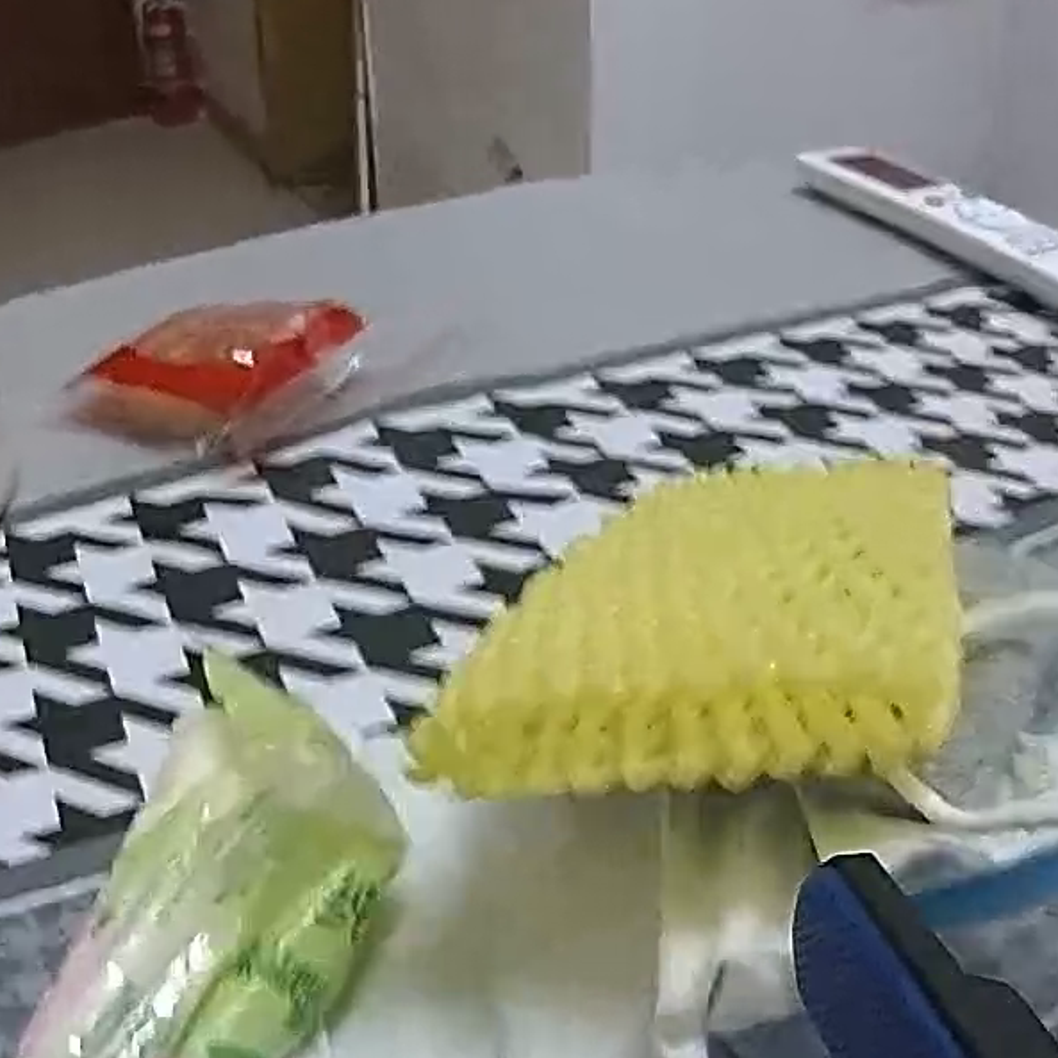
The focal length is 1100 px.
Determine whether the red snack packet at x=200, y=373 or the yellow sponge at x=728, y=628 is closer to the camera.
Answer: I'd say the yellow sponge.
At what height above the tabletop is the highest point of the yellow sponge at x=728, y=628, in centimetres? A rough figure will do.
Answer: Its top is 8 centimetres up.
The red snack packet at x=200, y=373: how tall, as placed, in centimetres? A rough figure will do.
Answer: It stands 3 centimetres high.
